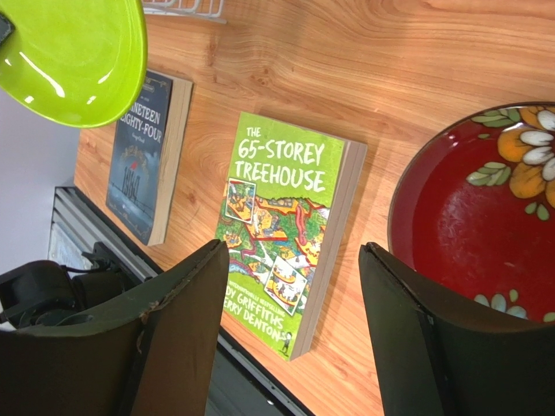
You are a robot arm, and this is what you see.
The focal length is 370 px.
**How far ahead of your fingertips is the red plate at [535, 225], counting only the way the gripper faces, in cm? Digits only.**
5.0

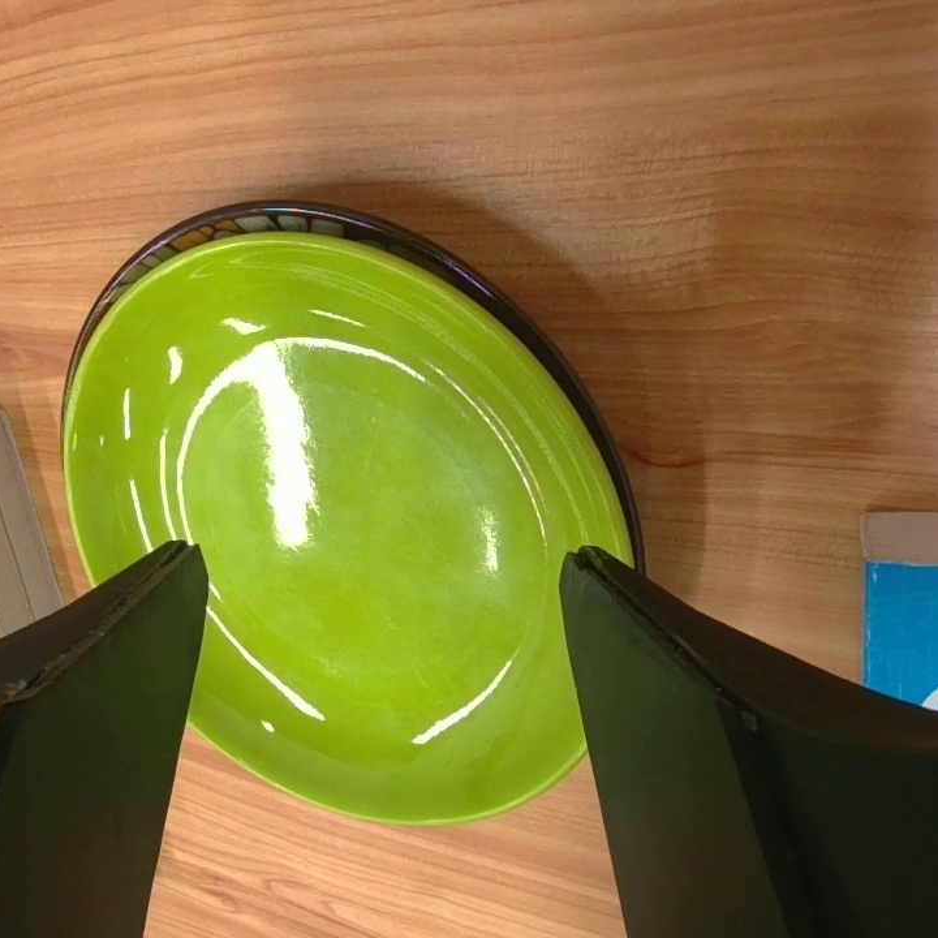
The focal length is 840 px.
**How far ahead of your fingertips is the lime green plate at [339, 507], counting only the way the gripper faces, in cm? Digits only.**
4.1

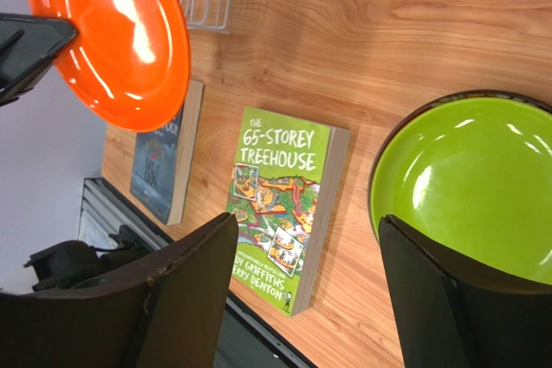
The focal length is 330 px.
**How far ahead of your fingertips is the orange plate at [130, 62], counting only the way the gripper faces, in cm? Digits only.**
15.8

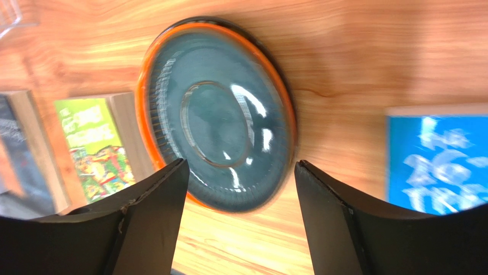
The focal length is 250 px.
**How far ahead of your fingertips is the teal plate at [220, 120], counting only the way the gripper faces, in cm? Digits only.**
5.3

